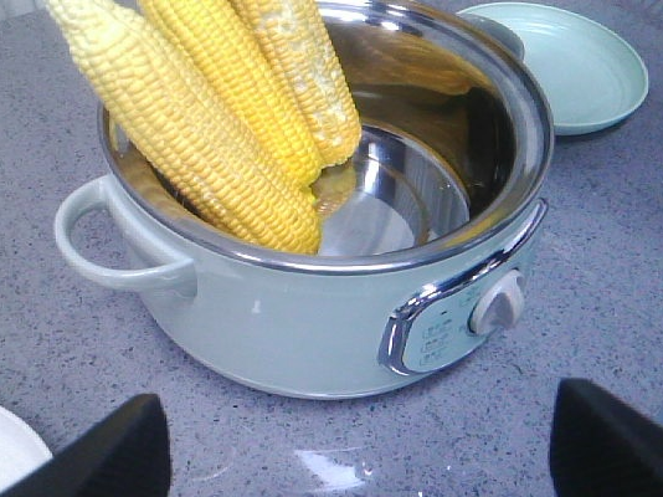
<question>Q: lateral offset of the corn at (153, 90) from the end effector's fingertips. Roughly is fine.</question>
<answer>left 91 millimeters</answer>
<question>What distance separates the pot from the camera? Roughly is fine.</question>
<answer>284 millimeters</answer>
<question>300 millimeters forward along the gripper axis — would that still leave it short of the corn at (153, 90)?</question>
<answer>no</answer>
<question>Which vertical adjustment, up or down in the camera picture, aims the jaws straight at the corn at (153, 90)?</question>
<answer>up</answer>
